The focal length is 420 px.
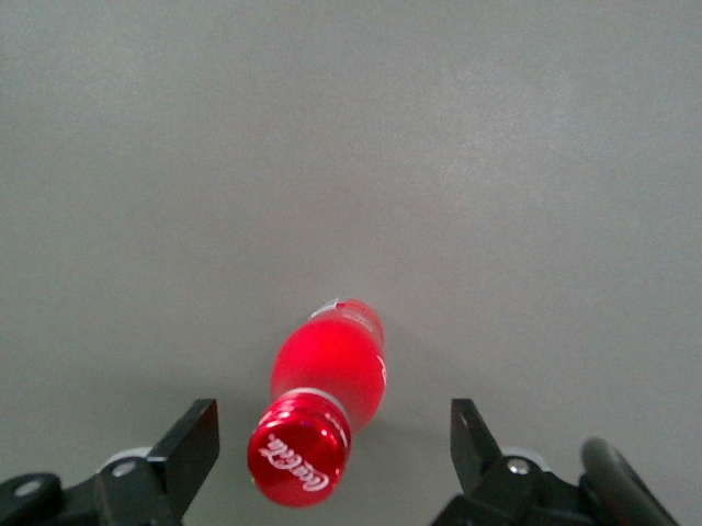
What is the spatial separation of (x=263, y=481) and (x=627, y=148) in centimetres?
31.4

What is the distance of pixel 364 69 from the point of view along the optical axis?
29.5cm

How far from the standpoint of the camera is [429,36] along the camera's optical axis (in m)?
0.294

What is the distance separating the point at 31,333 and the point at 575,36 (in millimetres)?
442

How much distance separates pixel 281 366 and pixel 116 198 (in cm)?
22.0

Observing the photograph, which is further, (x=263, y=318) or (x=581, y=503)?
(x=263, y=318)

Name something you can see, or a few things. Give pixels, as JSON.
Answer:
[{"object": "bottle", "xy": [330, 378]}]

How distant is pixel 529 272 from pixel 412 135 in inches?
4.97

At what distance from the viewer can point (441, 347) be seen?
0.298 metres

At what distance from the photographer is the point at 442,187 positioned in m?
0.296

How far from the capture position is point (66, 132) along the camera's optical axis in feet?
0.986

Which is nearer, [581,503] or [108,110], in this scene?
[581,503]

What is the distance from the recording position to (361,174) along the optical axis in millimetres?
297

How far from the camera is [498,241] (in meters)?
0.296

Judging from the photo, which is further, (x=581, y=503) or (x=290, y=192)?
(x=290, y=192)

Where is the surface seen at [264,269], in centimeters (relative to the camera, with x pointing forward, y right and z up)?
(30.0, -6.4, -0.4)

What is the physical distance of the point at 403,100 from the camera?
0.295m

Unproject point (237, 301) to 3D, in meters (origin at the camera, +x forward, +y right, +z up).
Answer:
(0.301, -0.084, -0.027)
